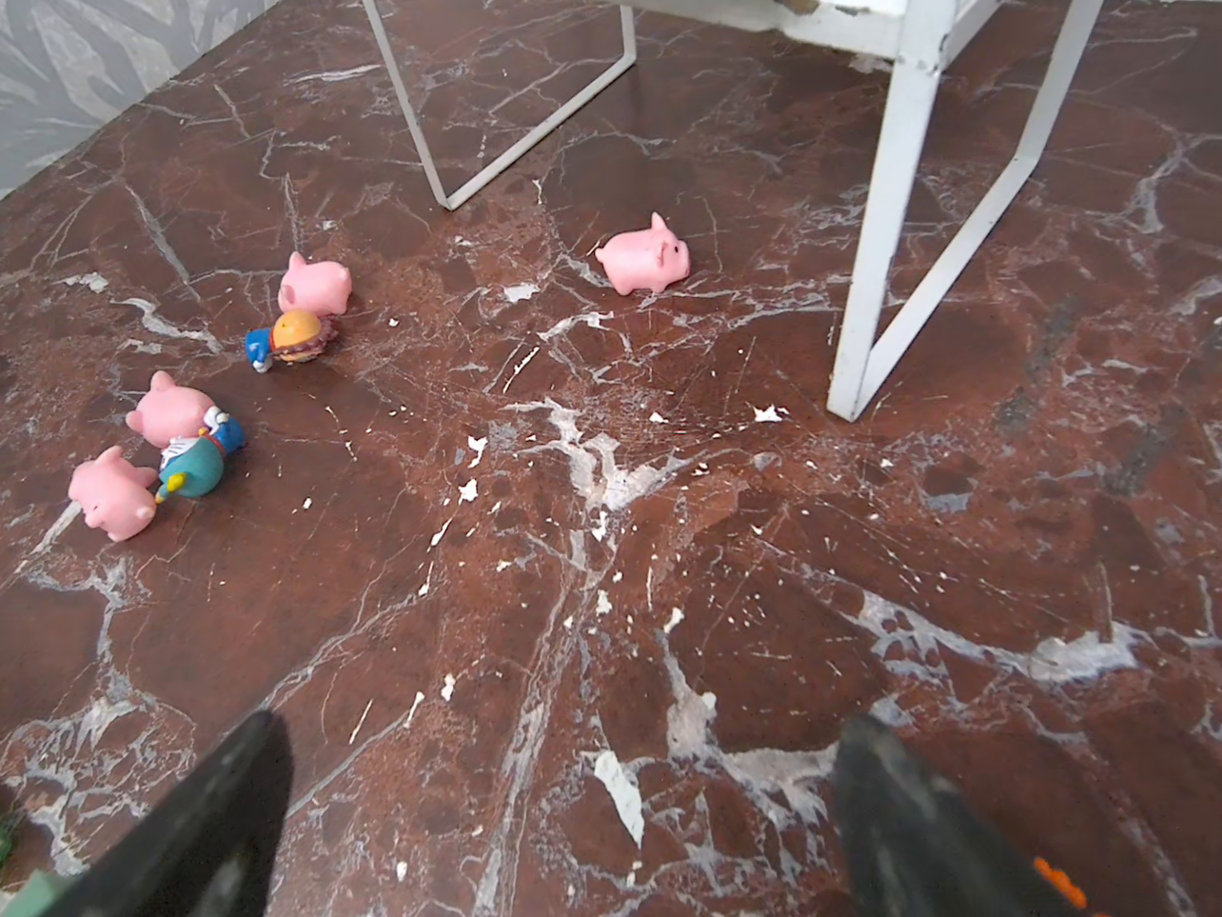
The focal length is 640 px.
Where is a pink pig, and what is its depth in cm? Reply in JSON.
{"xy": [642, 256], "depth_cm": 34.4}
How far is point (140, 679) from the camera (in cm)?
28.0
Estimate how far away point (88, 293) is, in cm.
47.3
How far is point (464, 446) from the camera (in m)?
0.321
